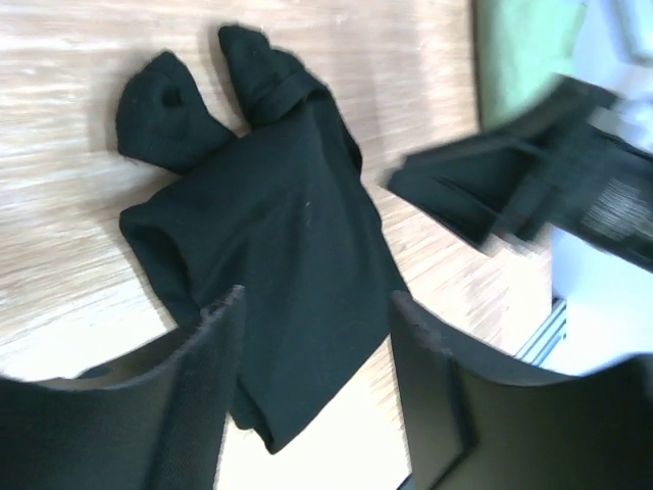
| measured depth of point (539, 22) | 440 millimetres. |
| pixel of the green cloth | (520, 61) |
